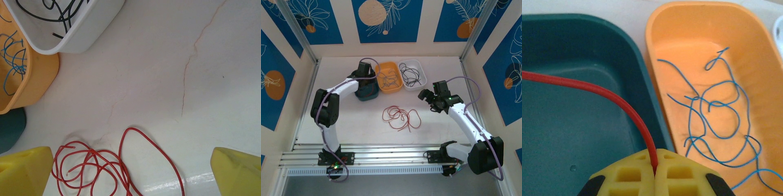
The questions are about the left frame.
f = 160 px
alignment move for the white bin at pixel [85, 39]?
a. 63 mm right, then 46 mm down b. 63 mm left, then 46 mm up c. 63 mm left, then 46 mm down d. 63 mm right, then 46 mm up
b. 63 mm left, then 46 mm up
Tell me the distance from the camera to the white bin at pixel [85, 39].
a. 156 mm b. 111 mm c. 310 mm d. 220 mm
d. 220 mm
